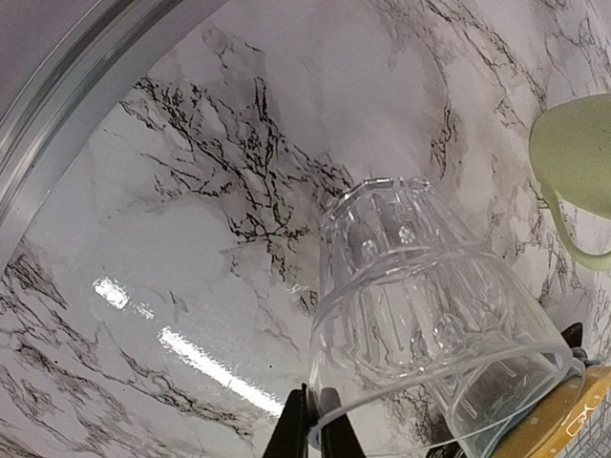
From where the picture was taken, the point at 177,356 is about 0.160m away.
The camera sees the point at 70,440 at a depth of 0.157m.
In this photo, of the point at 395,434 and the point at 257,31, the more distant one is the point at 395,434.
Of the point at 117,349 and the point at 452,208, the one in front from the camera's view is the point at 117,349.
